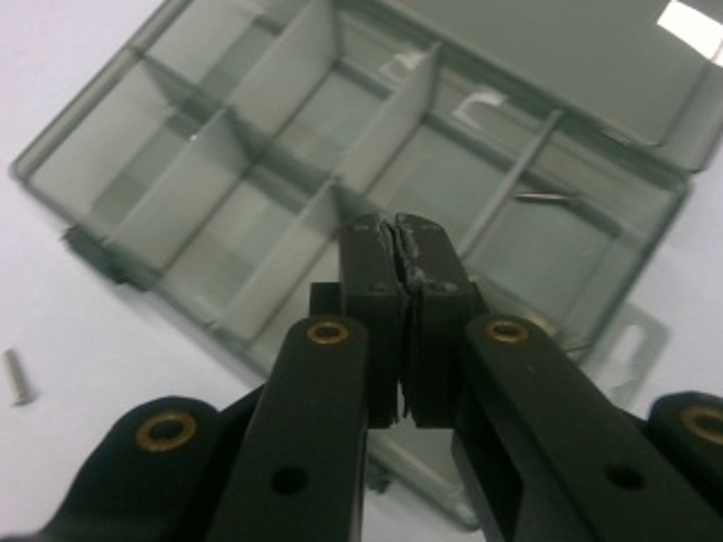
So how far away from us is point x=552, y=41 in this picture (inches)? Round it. 9 in
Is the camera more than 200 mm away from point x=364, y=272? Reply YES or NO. NO
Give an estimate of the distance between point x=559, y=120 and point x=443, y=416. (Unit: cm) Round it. 13 cm
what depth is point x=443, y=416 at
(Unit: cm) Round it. 8 cm
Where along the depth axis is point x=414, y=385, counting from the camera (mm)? 82 mm
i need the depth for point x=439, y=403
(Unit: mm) 83 mm
